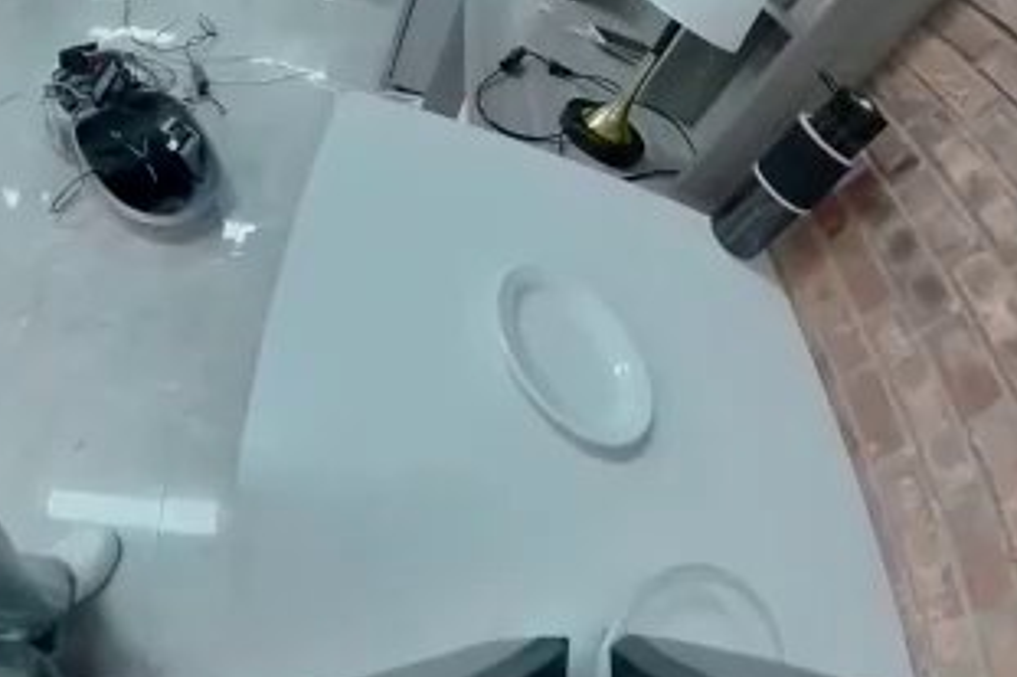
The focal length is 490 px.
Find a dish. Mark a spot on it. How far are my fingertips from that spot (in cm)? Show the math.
Where the fingertips would meet: pixel (551, 630), depth ≈ 10.7 cm
Dish: pixel (580, 361), depth ≈ 40.2 cm
Forward = object depth - fingertip depth = 40.2 - 10.7 = 29.5 cm
Right of the fingertips ≈ 0.6 cm
Down from the fingertips ≈ -8.3 cm
Straight-line distance = √(forward² + right² + down²) = √(29.5² + 0.6² + (-8.3)²) = 30.7 cm
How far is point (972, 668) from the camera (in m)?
0.376
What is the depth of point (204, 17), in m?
1.329
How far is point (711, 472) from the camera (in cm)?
41.5
